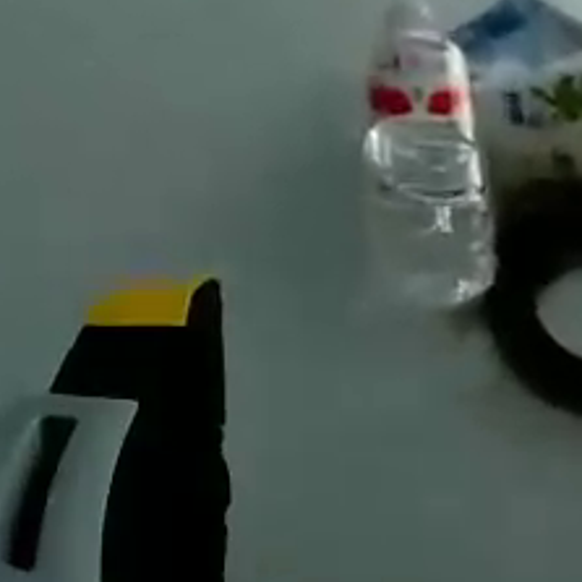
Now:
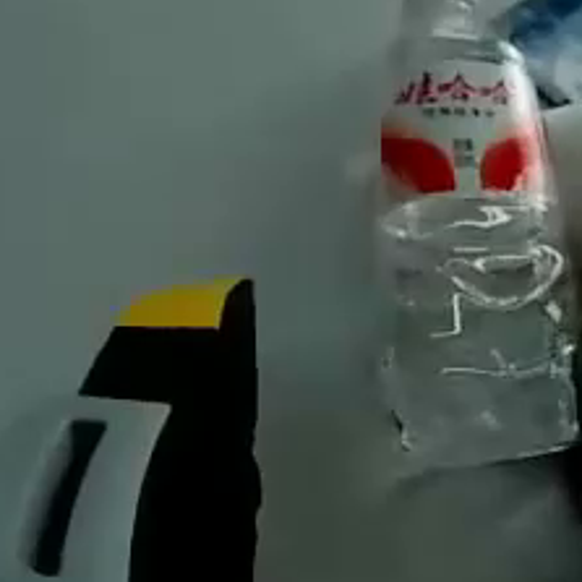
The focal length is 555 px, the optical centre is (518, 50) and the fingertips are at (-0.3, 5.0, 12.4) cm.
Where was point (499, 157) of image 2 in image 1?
[440, 98]
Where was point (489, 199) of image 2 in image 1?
[432, 118]
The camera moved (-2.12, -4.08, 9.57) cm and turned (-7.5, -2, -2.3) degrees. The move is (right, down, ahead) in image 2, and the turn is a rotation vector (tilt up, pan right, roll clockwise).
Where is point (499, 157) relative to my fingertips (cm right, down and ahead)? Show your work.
In image 1: (440, 98)
Lens distortion: small
Without the rotation = (440, 98) rotated by (7.5, 2, 2.3) degrees = (459, 22)
Parallax in y = 22 - 157 = -135 px
Pixels from centre = 22 - 50 = -28 px
Depth = (focal length × move down - pixels from centre × move ahead) / parallax = (555 × (-4.08) - (-28) × 9.57) / (-135) = (-2264.4 - (-267.96)) / (-135) = -1996.44 / (-135) = 14.8 cm
Right of the camera = (x - centre x) × depth / focal length = (499 - 518) × 14.8 / 555 = -0.5 cm
Down from the camera = (y - centre y) × depth / focal length = (157 - 50) × 14.8 / 555 = 2.9 cm
From the fingertips = (right, down, depth) - fingertips = (-0.5, 2.9, 14.8) - (-0.3, 5.0, 12.4) = (-0.2, -2.1, 2.4) cm
Between the fingers? no
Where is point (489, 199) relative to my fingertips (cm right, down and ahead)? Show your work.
In image 1: (432, 118)
Lens distortion: small
Without the rotation = (432, 118) rotated by (7.5, 2, 2.3) degrees = (451, 42)
Parallax in y = 42 - 199 = -157 px
Pixels from centre = 42 - 50 = -8 px
Depth = (focal length × move down - pixels from centre × move ahead) / parallax = (555 × (-4.08) - (-8) × 9.57) / (-157) = (-2264.4 - (-76.56)) / (-157) = -2187.84 / (-157) = 13.9 cm
Right of the camera = (x - centre x) × depth / focal length = (489 - 518) × 13.9 / 555 = -0.7 cm
Down from the camera = (y - centre y) × depth / focal length = (199 - 50) × 13.9 / 555 = 3.7 cm
From the fingertips = (right, down, depth) - fingertips = (-0.7, 3.7, 13.9) - (-0.3, 5.0, 12.4) = (-0.4, -1.3, 1.5) cm
Between the fingers? maybe
